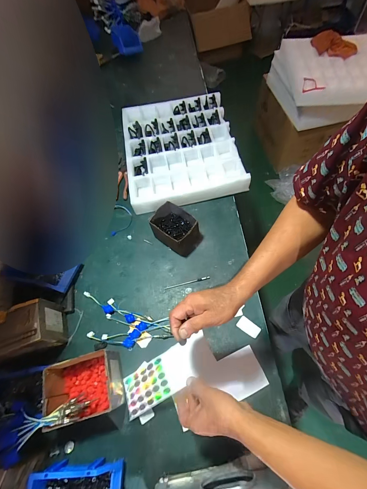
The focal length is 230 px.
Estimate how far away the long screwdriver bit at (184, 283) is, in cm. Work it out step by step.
Endpoints: (164, 289), (210, 277)
Real size ≈ 14.9 cm
Apparent size = √((210 - 164)² + (289 - 277)²) = 48 px
Distance = focal length × real size / apparent size = 230 × 14.9 / 48 = 71.4 cm
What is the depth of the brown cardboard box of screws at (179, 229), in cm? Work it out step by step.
Endpoints: (155, 212), (198, 245)
Real size ≈ 18.1 cm
Apparent size = √((198 - 155)² + (245 - 212)²) = 54 px
Distance = focal length × real size / apparent size = 230 × 18.1 / 54 = 77.1 cm
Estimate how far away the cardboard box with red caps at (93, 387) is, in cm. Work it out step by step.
Endpoints: (42, 403), (122, 378)
Real size ≈ 20.6 cm
Apparent size = √((122 - 42)² + (403 - 378)²) = 84 px
Distance = focal length × real size / apparent size = 230 × 20.6 / 84 = 56.4 cm
